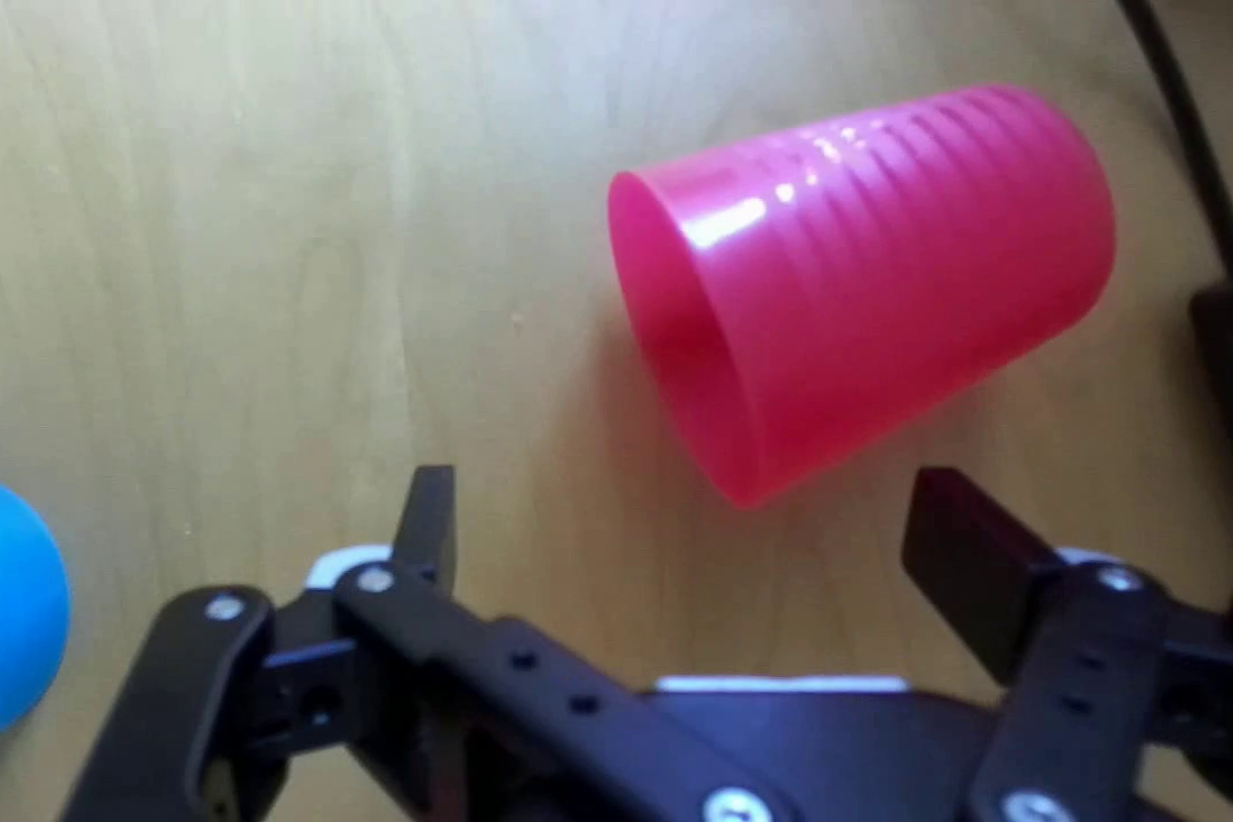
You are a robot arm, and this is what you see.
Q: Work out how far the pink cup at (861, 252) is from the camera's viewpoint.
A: The distance from the camera to the pink cup at (861, 252) is 14.9 centimetres.
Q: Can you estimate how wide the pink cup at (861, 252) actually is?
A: The pink cup at (861, 252) has a width of 6.0 centimetres.
